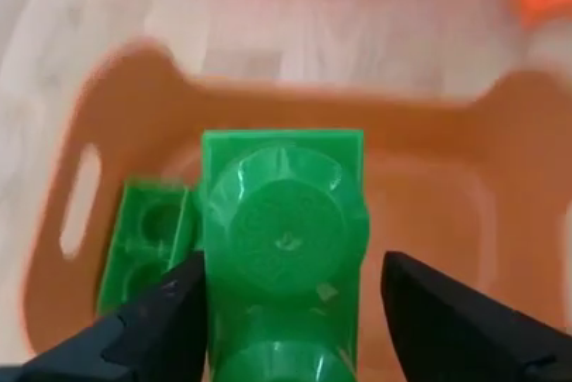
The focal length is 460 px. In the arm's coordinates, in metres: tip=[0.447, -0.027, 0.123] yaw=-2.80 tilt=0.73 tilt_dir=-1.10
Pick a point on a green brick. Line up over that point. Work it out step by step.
Green brick: at (283, 248)
Where the gripper would land: (297, 281)
Gap right in the picture ≈ -0.001 m
Gap up in the picture ≈ 0.000 m
Picture right, in the arm's axes = (cos(yaw), sin(yaw)) = (cos(-2.80), sin(-2.80)) = (-0.942, -0.335)
Picture up, in the arm's axes = (-sin(yaw), cos(yaw)) = (0.335, -0.942)
Move = gap right * picture right + gap up * picture up = -0.001 * (-0.942, -0.335) + 0.000 * (0.335, -0.942) = (0.001, 0.000) m
New position = tip + move = (0.447, -0.027) + (0.001, 0.000) = (0.448, -0.027) m
Length of the move = sqrt(0.001^2 + 0.000^2) = 0.001 m
Lined up before the move (within 0.02 m)? 0.001 < 0.02, so yes
